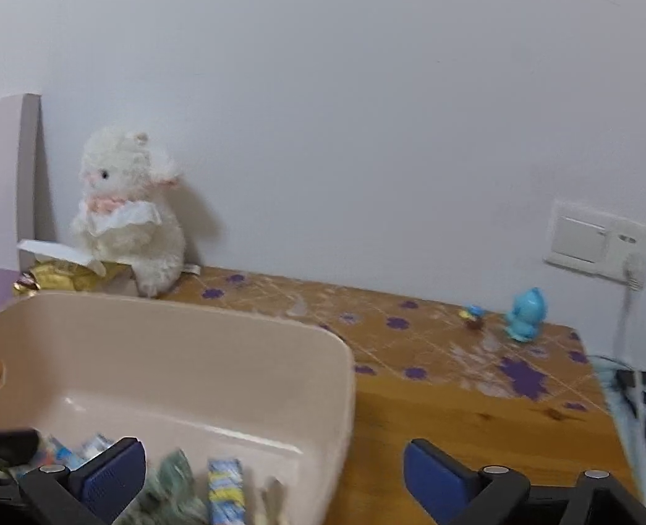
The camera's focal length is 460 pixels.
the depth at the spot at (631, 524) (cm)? Looks like 6 centimetres.
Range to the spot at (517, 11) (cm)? It's 48 centimetres away.
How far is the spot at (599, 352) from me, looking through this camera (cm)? About 62 centimetres.
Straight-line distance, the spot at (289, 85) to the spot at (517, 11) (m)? Roughly 0.31 metres.
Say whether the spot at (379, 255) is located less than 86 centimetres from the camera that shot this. yes
